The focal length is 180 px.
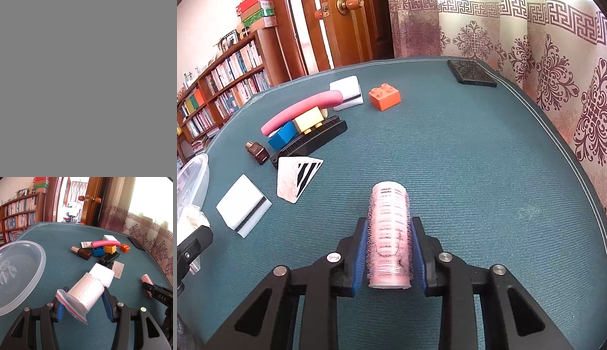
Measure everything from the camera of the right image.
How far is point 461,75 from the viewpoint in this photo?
0.985ft

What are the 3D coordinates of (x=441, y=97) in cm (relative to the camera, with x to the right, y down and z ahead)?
(7.7, -12.0, 25.6)

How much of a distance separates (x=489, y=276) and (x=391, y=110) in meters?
0.23

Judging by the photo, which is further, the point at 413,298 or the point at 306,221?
the point at 306,221

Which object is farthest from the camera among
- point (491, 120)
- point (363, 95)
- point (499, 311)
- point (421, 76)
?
point (421, 76)

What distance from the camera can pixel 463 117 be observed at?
0.704 ft

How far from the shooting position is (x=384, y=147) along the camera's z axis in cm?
19.1

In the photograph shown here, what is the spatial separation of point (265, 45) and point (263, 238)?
1.31 m

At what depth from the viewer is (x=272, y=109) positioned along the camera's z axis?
330 mm

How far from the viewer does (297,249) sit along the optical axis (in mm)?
125

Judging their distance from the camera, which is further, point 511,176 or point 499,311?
point 511,176

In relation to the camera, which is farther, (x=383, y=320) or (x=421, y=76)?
(x=421, y=76)

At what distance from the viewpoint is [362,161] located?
18.1 centimetres

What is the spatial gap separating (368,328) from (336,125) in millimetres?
208

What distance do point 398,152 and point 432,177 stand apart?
0.05 metres

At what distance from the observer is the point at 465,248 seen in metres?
0.11

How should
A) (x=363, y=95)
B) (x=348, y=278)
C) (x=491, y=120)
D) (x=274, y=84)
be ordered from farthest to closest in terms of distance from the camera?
(x=274, y=84), (x=363, y=95), (x=491, y=120), (x=348, y=278)

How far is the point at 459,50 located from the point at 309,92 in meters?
0.45

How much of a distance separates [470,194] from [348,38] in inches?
25.60

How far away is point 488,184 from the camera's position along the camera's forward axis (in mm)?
144

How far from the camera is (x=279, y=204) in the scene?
15.7 cm

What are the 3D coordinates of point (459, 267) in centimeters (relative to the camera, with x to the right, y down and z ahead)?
(3.1, 4.1, 6.9)

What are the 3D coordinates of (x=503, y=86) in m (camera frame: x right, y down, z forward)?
(0.228, -0.180, 0.283)
